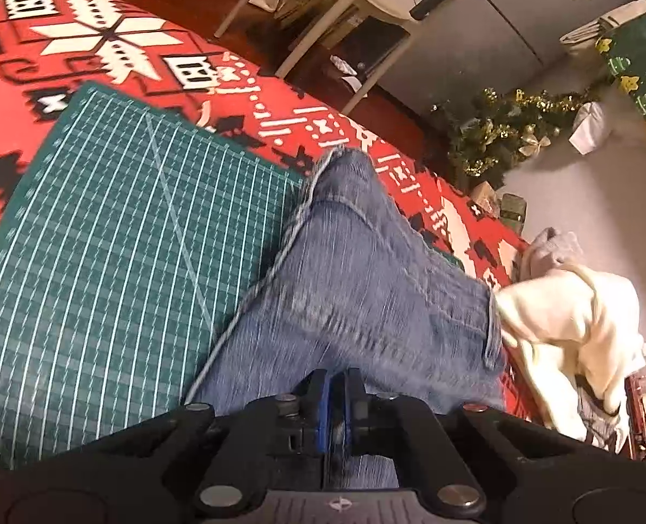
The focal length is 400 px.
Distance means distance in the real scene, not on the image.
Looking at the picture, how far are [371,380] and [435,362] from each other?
4.9 centimetres

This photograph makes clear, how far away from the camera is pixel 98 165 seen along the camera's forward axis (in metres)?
0.158

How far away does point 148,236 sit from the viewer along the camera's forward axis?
16.1cm

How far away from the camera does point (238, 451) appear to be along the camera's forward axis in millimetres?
73

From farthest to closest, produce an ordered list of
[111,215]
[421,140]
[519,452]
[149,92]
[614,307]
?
1. [421,140]
2. [614,307]
3. [149,92]
4. [111,215]
5. [519,452]

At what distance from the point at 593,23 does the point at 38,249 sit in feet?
5.311

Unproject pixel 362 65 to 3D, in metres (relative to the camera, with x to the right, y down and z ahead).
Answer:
(0.150, -0.799, 1.487)

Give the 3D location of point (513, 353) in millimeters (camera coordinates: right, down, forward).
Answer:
(160, 75, 306)

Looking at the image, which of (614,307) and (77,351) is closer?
(77,351)

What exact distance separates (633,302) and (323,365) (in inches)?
11.97

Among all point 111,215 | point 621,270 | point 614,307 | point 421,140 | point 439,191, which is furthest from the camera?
point 421,140

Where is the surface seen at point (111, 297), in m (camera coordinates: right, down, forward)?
(-0.081, 0.013, 0.139)

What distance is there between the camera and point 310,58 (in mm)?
1374

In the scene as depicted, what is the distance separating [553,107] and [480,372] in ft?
4.632

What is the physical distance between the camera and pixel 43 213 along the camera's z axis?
0.434 feet

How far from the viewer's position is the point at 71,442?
10.6 centimetres

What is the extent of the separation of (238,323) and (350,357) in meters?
0.045

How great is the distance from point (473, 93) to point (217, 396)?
171.6cm

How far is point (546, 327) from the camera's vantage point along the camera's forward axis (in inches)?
11.27

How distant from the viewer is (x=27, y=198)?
0.130m

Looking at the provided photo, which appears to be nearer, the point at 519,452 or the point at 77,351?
the point at 519,452

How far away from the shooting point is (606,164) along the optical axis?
3.639 ft

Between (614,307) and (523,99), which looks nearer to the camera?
(614,307)
